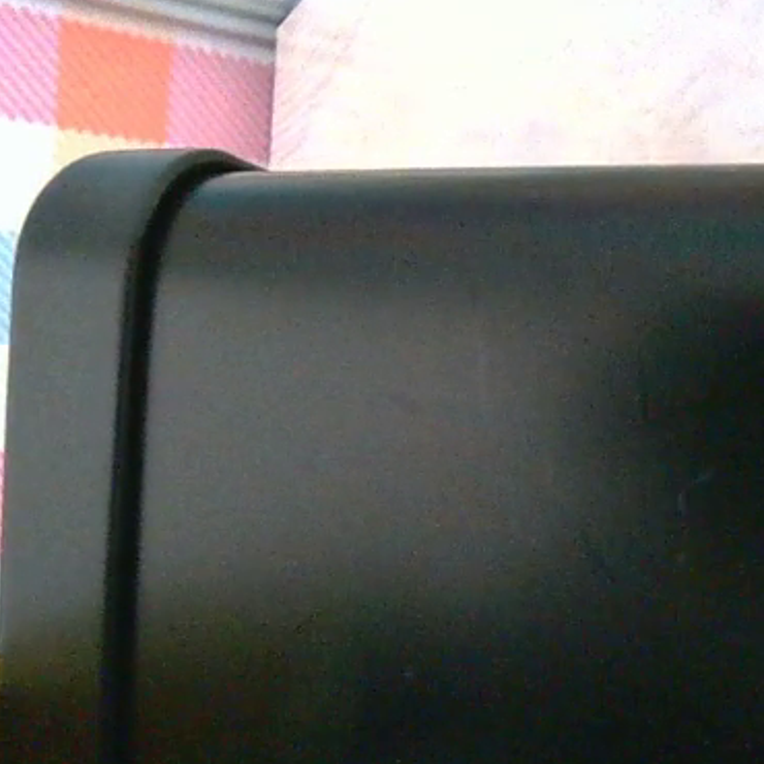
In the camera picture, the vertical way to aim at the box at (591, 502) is up.
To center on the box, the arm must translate right.
